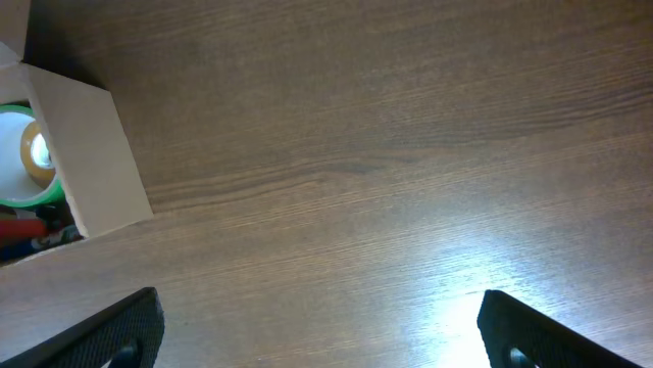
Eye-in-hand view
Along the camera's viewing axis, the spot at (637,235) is 351mm out.
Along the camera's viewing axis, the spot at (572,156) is 345mm out.
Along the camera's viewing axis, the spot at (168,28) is 336mm out.
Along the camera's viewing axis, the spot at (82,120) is 283mm out.
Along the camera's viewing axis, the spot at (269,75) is 339mm out.
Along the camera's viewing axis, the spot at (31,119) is 313mm out.
